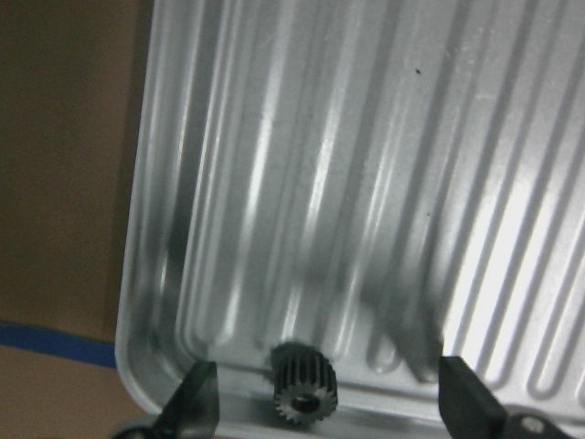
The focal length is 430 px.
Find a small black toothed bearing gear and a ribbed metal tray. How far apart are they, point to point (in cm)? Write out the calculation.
Small black toothed bearing gear: at (305, 383), depth ≈ 13.9 cm
Ribbed metal tray: at (360, 174), depth ≈ 13.7 cm
Offset across the image ≈ 7.1 cm
Depth offset = 13.9 - 13.7 = 0.2 cm
Distance = √(offset across the image² + depth offset²) = √(7.1² + 0.2²) = 7.1 cm
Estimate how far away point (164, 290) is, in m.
0.144
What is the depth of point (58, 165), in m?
0.136
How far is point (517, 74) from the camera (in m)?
0.132
